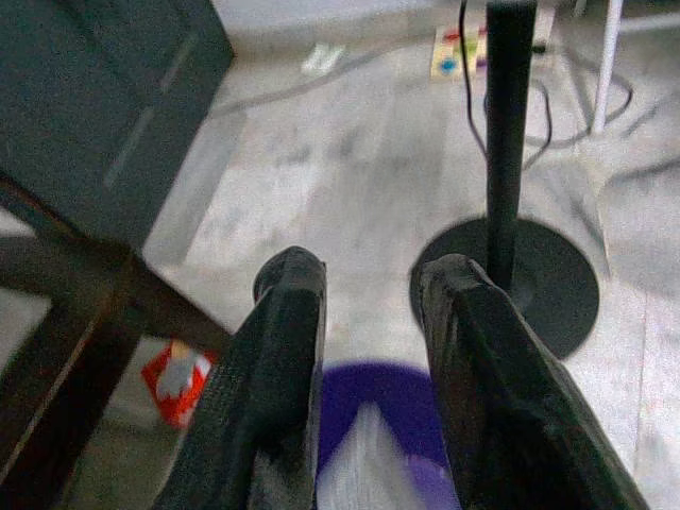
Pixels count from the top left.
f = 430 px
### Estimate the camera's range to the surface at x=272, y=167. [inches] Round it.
39 inches

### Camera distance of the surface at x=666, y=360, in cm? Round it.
60 centimeters

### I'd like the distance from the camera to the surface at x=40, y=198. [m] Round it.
0.79 meters

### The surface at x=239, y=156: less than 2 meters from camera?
yes

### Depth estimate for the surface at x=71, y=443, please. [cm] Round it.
35 centimeters

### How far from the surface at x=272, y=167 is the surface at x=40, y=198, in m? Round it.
0.46 meters

